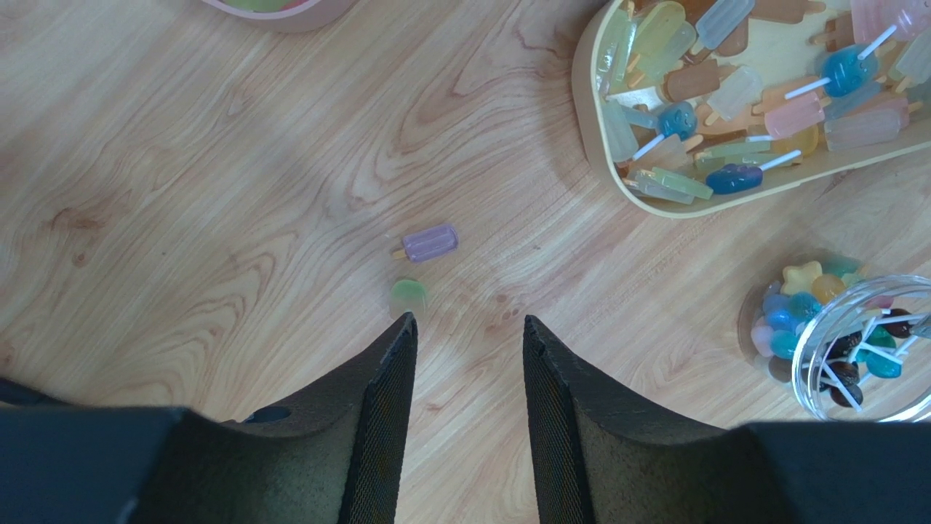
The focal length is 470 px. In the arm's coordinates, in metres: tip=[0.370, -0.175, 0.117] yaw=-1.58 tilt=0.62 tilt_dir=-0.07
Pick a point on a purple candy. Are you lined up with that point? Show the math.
Purple candy: pixel (431, 242)
Going straight down, the gripper lands at: (463, 251)
Gap right in the image ≈ -0.017 m
Gap up in the image ≈ 0.006 m
Image right, in the arm's axes = (cos(yaw), sin(yaw)) = (cos(-1.58), sin(-1.58)) = (-0.009, -1.000)
Image up, in the arm's axes = (-sin(yaw), cos(yaw)) = (1.000, -0.009)
Move = gap right × image right + gap up × image up = -0.017 × (-0.009, -1.000) + 0.006 × (1.000, -0.009) = (0.006, 0.017) m
Target = tip + move = (0.370, -0.175) + (0.006, 0.017) = (0.376, -0.158) m
Distance to move = √(0.006² + 0.017²) = 0.018 m
Lined up (within 0.02 m)? 0.018 < 0.02, so yes
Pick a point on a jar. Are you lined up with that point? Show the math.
Jar: pixel (841, 319)
Going straight down, the gripper lands at: (463, 251)
Gap right in the image ≈ 0.175 m
Gap up in the image ≈ -0.021 m
Image right, in the arm's axes = (cos(yaw), sin(yaw)) = (cos(-1.58), sin(-1.58)) = (-0.009, -1.000)
Image up, in the arm's axes = (-sin(yaw), cos(yaw)) = (1.000, -0.009)
Move = gap right × image right + gap up × image up = 0.175 × (-0.009, -1.000) + (-0.021) × (1.000, -0.009) = (-0.023, -0.175) m
Target = tip + move = (0.370, -0.175) + (-0.023, -0.175) = (0.347, -0.350) m
Distance to move = √((-0.023)² + (-0.175)²) = 0.177 m
Lined up (within 0.02 m)? 0.177 ≥ 0.02, so no
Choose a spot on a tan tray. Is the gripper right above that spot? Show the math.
Tan tray: pixel (825, 162)
Going straight down, the gripper lands at: (463, 251)
Gap right in the image ≈ 0.177 m
Gap up in the image ≈ 0.049 m
Image right, in the arm's axes = (cos(yaw), sin(yaw)) = (cos(-1.58), sin(-1.58)) = (-0.009, -1.000)
Image up, in the arm's axes = (-sin(yaw), cos(yaw)) = (1.000, -0.009)
Move = gap right × image right + gap up × image up = 0.177 × (-0.009, -1.000) + 0.049 × (1.000, -0.009) = (0.047, -0.177) m
Target = tip + move = (0.370, -0.175) + (0.047, -0.177) = (0.417, -0.352) m
Distance to move = √(0.047² + (-0.177)²) = 0.183 m
Lined up (within 0.02 m)? 0.183 ≥ 0.02, so no
